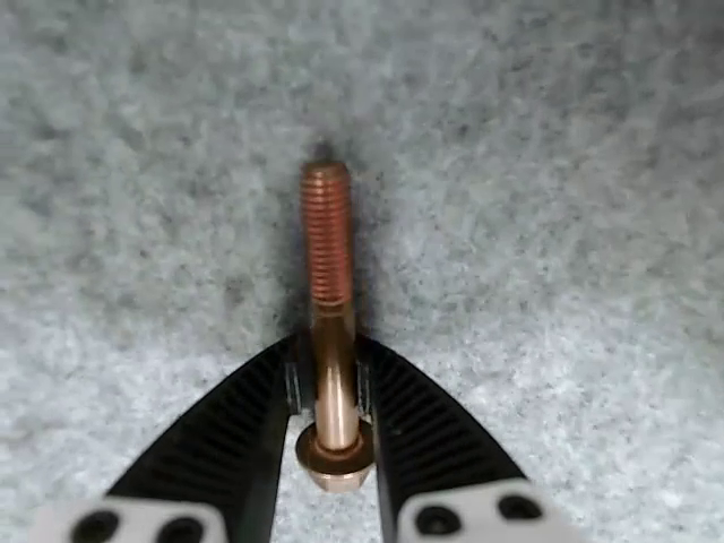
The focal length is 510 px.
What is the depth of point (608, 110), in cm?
9.8
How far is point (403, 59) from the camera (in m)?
0.10
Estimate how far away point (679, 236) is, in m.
0.11
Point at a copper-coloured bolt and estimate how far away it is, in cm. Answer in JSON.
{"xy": [335, 453], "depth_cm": 12.0}
